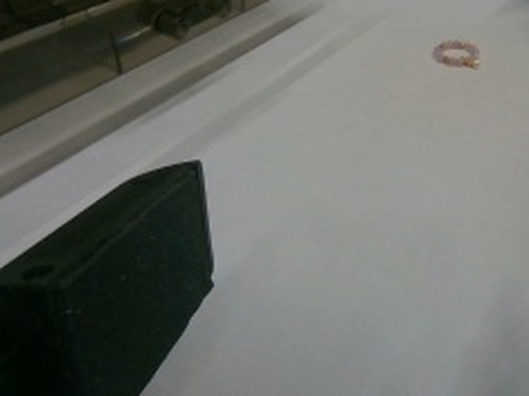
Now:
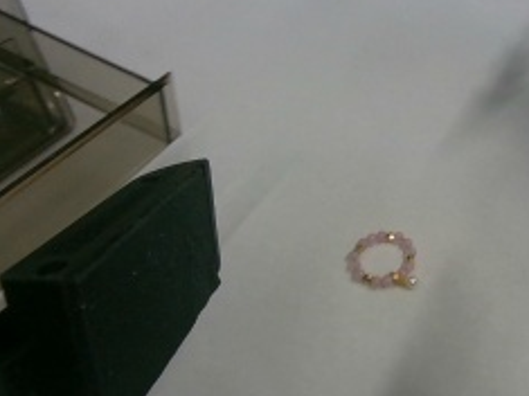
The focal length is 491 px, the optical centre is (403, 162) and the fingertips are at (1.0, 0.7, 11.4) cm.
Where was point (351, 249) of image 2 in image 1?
[436, 46]
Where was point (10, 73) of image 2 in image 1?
out of view
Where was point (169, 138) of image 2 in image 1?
out of view
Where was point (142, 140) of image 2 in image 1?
out of view
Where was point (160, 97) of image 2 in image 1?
out of view
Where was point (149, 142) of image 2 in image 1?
out of view
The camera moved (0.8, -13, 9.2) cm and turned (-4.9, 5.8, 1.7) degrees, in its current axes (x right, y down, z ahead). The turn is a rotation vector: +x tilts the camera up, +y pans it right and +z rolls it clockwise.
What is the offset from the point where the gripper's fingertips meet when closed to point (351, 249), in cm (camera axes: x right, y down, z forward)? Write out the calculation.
Same point in image 1: (436, 46)
Lens distortion: small
Corrected for the turn = (436, 46) rotated by (4.9, -5.8, -1.7) degrees = (382, 1)
Shift in y = 1 − 249 = -248 px
Pixels from centre = 1 − 162 = -161 px
Depth = (focal length × move down − pixels from centre × move ahead) ÷ shift = (491 × (-13) − (-161) × 9.2) ÷ (-248) = (-6383 − (-1481.2)) ÷ (-248) = -4901.8 ÷ (-248) = 19.8 cm
Right of the camera = (x − centre x) × depth ÷ focal length = (351 − 403) × 19.8 ÷ 491 = -2.1 cm
Down from the camera = (y − centre y) × depth ÷ focal length = (249 − 162) × 19.8 ÷ 491 = 3.5 cm
Offset = (right, down, depth) − fingertips = (-2.1, 3.5, 19.8) − (1.0, 0.7, 11.4) = (-3.1, 2.8, 8.4) cm
Would the fingertips close on that exact spot? no
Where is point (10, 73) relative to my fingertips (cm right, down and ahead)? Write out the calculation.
Same point in image 1: out of view, so can't triangulate
Estimated depth ≈ 18.6 cm
Right of the camera ≈ -15.1 cm
Down from the camera ≈ -3.4 cm
Offset = (right, down, depth) − fingertips = (-15.1, -3.4, 18.6) − (1.0, 0.7, 11.4) = (-16.1, -4.1, 7.2) cm
Would the fingertips close on that exact spot? no
